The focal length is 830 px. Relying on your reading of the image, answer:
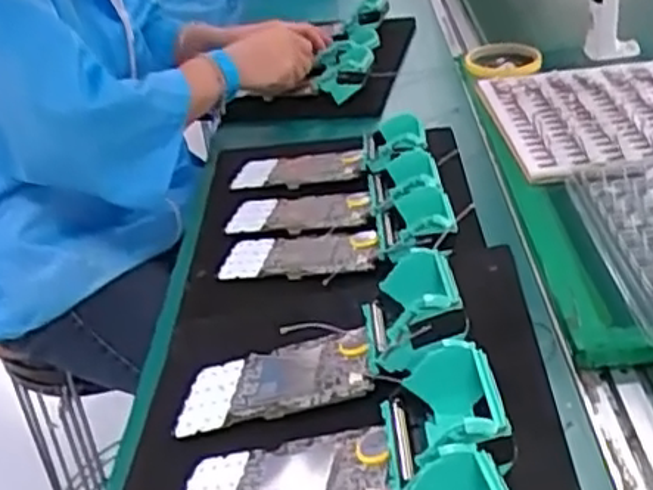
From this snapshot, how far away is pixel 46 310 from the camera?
97.7cm

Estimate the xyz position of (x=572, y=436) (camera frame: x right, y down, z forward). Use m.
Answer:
(0.150, 0.116, 0.502)

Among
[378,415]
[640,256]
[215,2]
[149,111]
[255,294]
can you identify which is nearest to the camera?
[378,415]

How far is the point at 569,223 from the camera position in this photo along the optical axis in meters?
0.659

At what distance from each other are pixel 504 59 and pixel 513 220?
1.250 ft

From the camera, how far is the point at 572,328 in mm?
555

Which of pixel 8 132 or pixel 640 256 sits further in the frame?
pixel 8 132

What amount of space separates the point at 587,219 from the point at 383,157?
0.210m

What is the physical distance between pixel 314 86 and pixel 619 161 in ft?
1.361

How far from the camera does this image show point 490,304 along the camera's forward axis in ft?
1.742

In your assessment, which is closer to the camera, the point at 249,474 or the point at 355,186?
the point at 249,474

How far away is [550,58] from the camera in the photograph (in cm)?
102.7

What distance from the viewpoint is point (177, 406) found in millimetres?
532

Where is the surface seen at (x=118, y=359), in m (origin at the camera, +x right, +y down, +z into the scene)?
(-0.245, 0.135, 0.980)

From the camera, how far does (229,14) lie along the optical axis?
208.2cm

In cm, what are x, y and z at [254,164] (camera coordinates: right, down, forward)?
(-7.5, -8.4, 86.1)

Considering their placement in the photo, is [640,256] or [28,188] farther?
[28,188]

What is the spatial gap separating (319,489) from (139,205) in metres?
0.561

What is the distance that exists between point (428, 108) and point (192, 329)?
1.862 feet

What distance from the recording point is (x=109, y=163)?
0.893 metres

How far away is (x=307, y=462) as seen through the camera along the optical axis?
43.8cm

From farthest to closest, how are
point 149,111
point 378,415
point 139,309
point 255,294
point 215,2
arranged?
point 215,2, point 139,309, point 149,111, point 255,294, point 378,415

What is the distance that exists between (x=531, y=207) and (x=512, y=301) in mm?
224
